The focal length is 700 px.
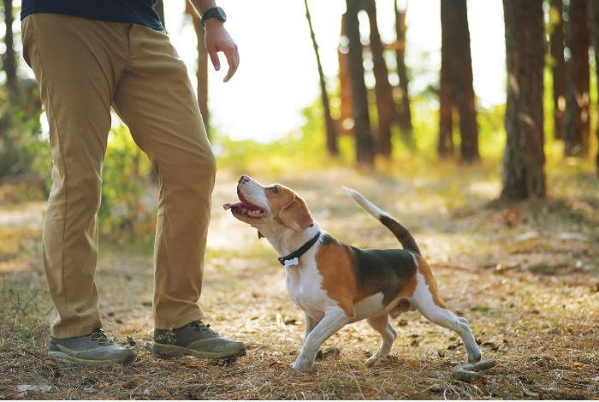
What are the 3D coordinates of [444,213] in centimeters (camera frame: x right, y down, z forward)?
(215, 18, 1030)

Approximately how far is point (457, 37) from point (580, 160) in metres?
4.70

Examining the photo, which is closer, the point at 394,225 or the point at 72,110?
the point at 72,110

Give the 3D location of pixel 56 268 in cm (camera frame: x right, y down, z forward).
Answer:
(-127, 35, 365)

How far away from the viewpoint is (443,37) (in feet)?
52.4

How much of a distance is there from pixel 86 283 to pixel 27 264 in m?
3.85

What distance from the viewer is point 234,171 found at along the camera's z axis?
19.0 m

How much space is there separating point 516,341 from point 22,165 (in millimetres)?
10669

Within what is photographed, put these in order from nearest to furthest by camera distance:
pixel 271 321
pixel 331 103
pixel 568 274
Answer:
pixel 271 321
pixel 568 274
pixel 331 103

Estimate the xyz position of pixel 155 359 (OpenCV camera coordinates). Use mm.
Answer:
(-816, 898, 3941)

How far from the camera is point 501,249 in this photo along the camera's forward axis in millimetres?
7484

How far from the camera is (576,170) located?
11102 millimetres

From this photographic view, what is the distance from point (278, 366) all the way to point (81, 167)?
149cm

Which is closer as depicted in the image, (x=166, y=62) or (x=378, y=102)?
(x=166, y=62)

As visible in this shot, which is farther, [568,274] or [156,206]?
[156,206]

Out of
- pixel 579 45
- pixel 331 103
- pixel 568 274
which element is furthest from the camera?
pixel 331 103

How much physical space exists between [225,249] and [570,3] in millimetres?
8369

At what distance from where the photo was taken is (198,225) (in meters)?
3.88

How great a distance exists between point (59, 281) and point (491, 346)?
8.70 ft

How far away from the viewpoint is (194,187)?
12.5 feet

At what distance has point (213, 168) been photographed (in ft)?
12.7

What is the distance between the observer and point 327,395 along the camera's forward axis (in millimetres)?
3227

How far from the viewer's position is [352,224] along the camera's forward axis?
33.0 feet
